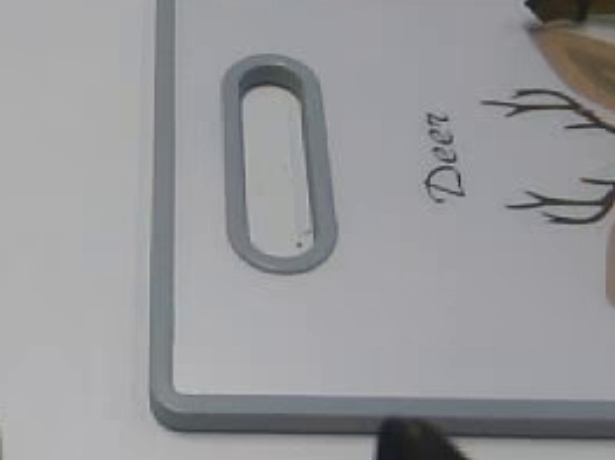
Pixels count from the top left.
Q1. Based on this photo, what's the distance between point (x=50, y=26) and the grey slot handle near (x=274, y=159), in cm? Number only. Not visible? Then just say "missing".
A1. 12.3

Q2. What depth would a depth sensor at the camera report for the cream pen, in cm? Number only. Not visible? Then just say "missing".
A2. missing

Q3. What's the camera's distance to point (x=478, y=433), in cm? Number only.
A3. 38.5

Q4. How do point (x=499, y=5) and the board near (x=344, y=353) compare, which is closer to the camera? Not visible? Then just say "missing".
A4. board near (x=344, y=353)

